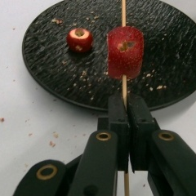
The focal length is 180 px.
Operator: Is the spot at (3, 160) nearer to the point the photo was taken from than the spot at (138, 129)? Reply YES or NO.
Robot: NO
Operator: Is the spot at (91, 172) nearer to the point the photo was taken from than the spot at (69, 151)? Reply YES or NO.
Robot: YES
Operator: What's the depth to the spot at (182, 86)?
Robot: 6.4 in
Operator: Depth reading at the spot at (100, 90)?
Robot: 6.5 in
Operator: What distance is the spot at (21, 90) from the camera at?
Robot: 7.3 in
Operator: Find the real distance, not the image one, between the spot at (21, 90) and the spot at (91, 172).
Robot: 6.2 in
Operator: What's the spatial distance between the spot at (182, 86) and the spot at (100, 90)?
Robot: 3.0 in
